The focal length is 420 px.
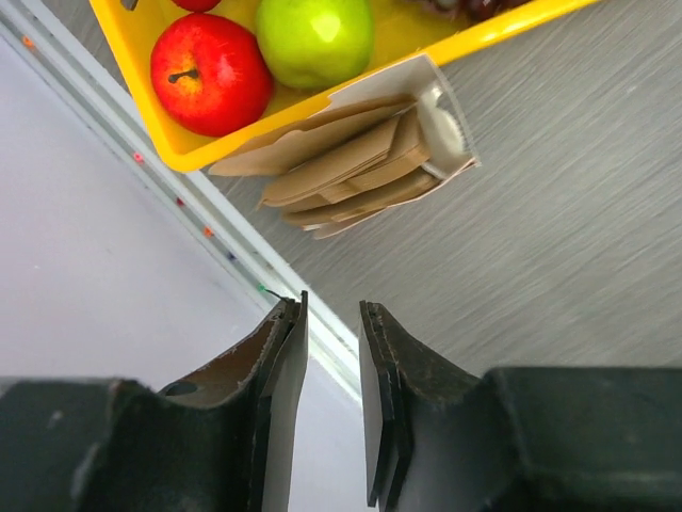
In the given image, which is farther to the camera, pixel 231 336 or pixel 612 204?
pixel 231 336

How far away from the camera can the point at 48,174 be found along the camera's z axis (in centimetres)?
32.9

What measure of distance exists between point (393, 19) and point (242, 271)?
26.6 cm

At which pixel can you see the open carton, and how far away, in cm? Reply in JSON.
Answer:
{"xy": [442, 118], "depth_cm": 19.5}

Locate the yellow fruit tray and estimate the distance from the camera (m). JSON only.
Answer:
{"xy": [512, 22], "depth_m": 0.218}

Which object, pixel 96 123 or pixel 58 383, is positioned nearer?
pixel 58 383

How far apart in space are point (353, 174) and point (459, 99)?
5.24 inches

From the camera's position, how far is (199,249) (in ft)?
1.37

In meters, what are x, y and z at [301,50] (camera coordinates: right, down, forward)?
(-0.024, -0.121, 0.242)

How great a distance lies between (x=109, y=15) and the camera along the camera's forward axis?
263mm

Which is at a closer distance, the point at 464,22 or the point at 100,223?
the point at 464,22

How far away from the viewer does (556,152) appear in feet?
0.95

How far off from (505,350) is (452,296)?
0.210 ft

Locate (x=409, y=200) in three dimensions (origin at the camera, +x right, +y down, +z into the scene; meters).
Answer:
(0.034, -0.029, 0.211)

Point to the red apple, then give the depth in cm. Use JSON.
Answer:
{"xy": [210, 73], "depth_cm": 25.5}

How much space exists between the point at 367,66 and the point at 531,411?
289 mm

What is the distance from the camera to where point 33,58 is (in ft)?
1.24

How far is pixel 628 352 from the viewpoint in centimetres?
32.2

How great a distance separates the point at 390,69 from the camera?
0.18 meters

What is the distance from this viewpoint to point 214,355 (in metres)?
0.34
